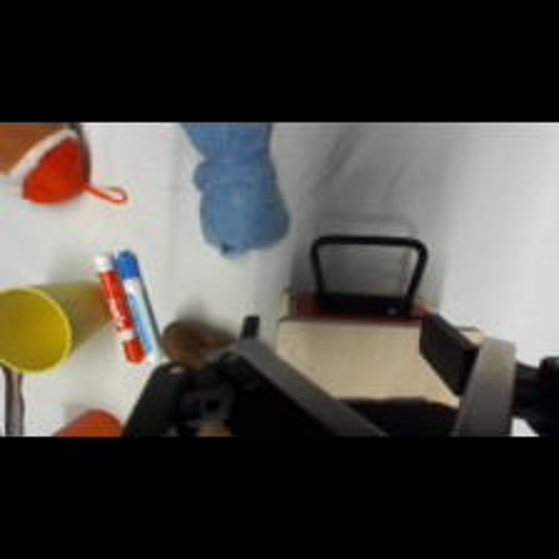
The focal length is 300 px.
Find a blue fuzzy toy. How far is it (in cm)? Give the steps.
Location: (243, 210)
Endpoints: (200, 191), (275, 175)
Apparent size = sqrt((275 - 200)^2 + (191 - 175)^2) = 77 px
Actual size ≈ 6.9 cm
Depth = focal length * actual size / apparent size = 300 * 6.9 / 77 = 26.9 cm
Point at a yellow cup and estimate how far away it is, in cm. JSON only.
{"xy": [41, 328], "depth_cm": 30.8}
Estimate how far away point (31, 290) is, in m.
0.253
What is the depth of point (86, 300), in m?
0.295
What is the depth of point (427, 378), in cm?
22.1
